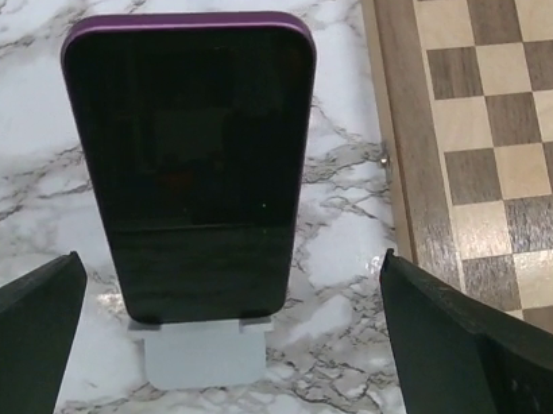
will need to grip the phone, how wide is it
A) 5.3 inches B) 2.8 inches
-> B
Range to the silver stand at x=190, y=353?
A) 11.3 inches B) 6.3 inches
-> A
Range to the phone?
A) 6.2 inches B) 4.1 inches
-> A
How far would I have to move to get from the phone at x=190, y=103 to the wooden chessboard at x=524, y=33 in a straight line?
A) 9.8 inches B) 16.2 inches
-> A
